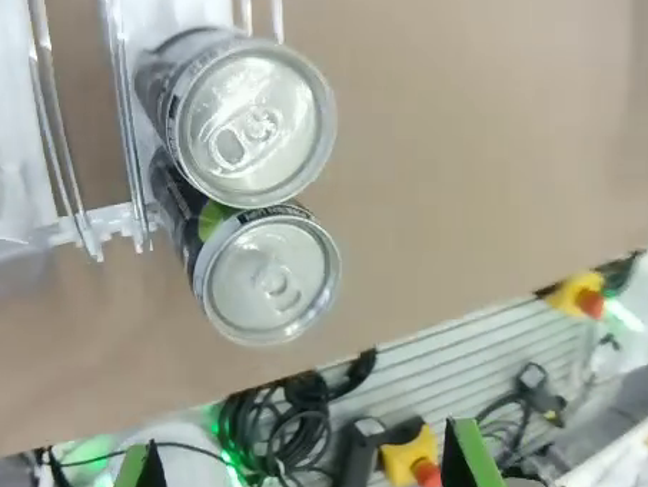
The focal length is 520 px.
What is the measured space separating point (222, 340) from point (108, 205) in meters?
0.135

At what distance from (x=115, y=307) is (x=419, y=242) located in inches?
9.39

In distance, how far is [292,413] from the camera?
596 mm

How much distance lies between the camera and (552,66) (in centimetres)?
40.0

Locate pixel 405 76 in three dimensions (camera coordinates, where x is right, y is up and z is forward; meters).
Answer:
(0.057, 0.117, 0.347)

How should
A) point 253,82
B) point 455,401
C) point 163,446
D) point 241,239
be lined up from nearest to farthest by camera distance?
point 253,82 → point 241,239 → point 163,446 → point 455,401

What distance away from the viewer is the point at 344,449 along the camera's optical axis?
2.225 ft

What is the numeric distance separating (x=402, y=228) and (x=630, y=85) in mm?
301

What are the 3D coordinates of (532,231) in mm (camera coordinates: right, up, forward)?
(199, 15, 467)

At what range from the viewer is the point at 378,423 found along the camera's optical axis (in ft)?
2.199

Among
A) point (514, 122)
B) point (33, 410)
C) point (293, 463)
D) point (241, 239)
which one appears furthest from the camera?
point (293, 463)

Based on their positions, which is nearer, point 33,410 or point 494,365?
point 33,410

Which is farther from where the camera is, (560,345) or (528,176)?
(560,345)

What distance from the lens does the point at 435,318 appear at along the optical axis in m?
0.458

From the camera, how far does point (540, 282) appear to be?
506mm

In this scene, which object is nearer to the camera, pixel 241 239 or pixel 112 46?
pixel 241 239

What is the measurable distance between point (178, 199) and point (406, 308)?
10.51 inches

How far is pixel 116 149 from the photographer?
11.10 inches

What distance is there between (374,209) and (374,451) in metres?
0.417

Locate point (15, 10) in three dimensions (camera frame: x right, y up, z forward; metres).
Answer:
(-0.160, 0.129, 0.223)

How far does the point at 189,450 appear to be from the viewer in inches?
20.55

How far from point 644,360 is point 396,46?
759mm

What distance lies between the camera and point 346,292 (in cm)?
40.2
